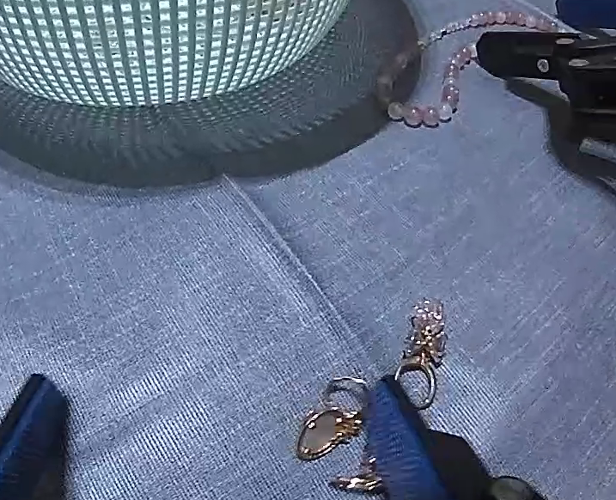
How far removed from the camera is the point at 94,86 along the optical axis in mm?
145

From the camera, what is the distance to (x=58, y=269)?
13.3 centimetres

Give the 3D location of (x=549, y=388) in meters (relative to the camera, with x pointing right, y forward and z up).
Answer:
(0.067, 0.130, -0.036)

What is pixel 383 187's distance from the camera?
0.521 feet

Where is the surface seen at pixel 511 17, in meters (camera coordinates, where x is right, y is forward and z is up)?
(0.104, 0.230, 0.111)

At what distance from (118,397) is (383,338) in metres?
0.066

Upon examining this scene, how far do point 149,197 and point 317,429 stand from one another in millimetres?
81

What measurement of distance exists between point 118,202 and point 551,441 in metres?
0.138

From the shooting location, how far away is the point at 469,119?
0.596 ft

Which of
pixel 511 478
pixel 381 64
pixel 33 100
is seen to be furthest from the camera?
pixel 381 64

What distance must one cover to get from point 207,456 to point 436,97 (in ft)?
0.477

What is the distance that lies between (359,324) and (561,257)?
72 millimetres

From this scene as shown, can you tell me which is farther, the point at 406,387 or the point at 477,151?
the point at 477,151

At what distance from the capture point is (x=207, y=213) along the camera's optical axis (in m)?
0.146

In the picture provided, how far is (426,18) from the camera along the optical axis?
221 millimetres

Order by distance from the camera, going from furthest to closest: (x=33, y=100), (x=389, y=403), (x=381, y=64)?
(x=381, y=64) > (x=33, y=100) > (x=389, y=403)

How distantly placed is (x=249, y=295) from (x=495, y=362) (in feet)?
0.220

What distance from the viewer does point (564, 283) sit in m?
0.147

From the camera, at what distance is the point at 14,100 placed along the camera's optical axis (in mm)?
166

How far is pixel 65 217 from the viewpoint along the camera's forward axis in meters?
0.142

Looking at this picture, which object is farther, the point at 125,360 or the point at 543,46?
the point at 543,46

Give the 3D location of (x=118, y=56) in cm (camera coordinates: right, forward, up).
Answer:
(-5.1, 13.3, 5.4)

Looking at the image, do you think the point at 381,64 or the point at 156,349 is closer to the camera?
the point at 156,349
